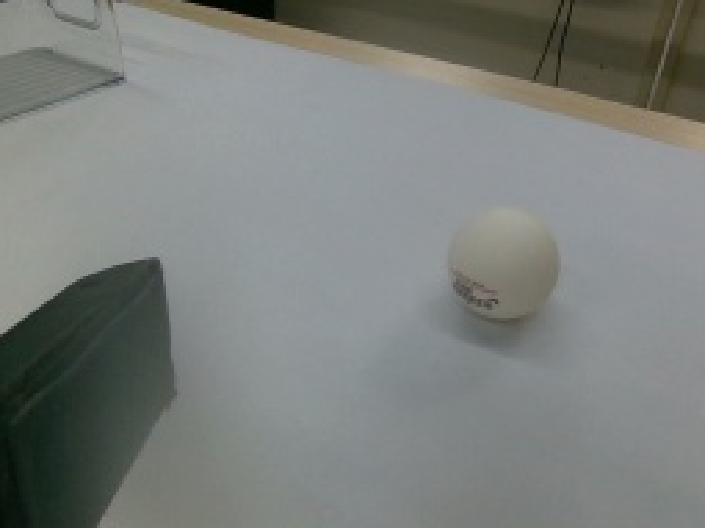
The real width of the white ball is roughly 38 mm.
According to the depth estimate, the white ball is 204 mm from the camera.
